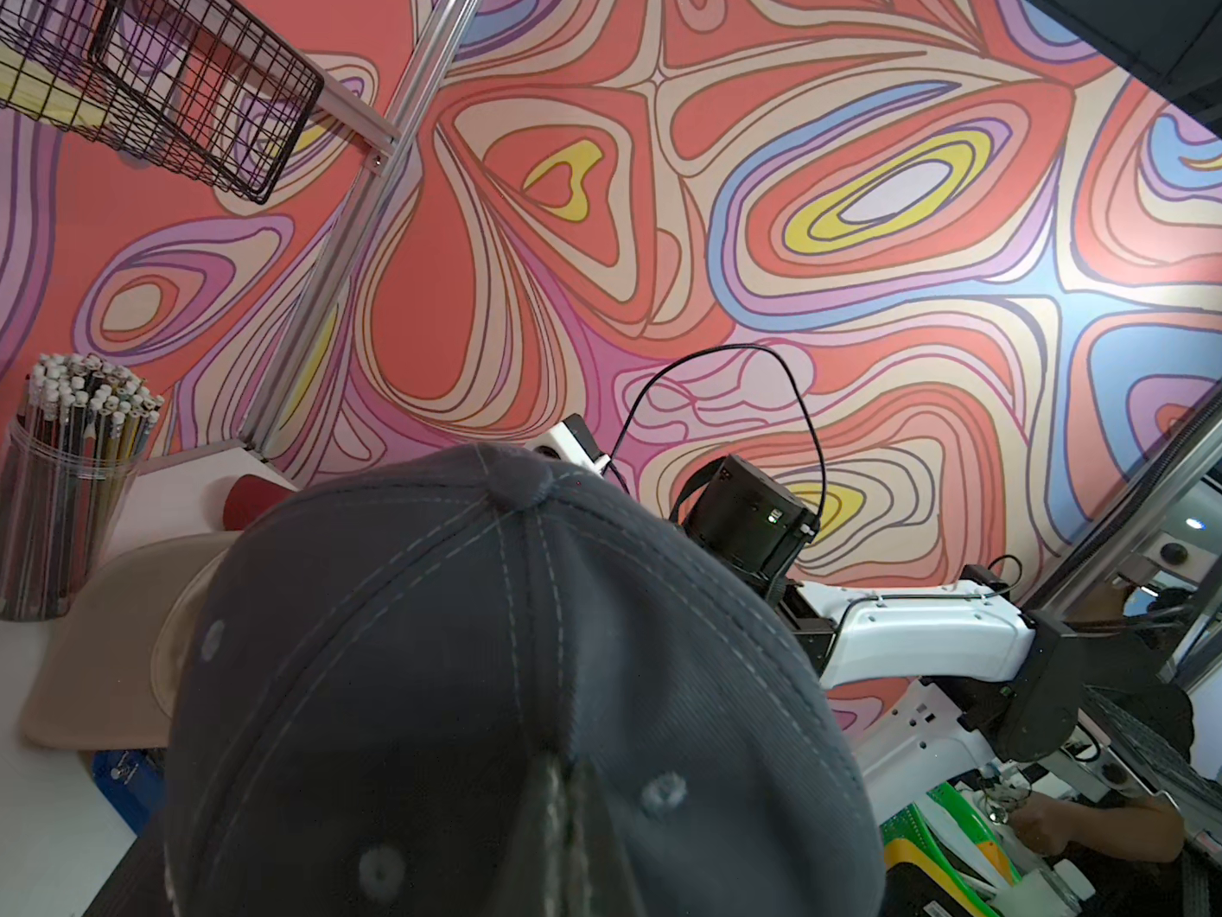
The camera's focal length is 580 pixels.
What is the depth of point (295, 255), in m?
0.76
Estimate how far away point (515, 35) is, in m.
0.73
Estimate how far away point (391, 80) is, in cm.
73.2
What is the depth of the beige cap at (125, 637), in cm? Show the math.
Real size ≈ 15.7 cm
Edge pixels: (87, 749), (159, 542)
Size in pixels = √((159 − 87)² + (749 − 542)²) = 219 px
Distance from the camera = focal length × real size / size in pixels = 580 × 15.7 / 219 = 41.6 cm
